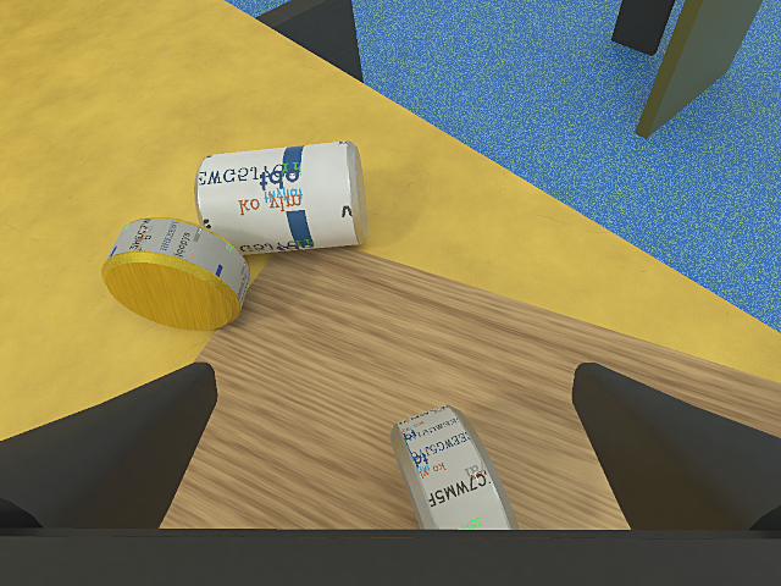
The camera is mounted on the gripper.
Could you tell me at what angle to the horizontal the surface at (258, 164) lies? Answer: 2°
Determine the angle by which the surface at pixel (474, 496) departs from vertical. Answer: 77°
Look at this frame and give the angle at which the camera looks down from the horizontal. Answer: 55°
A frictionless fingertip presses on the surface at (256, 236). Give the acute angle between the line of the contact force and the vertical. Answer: 85°
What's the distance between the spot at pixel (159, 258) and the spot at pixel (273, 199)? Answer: 0.08 m
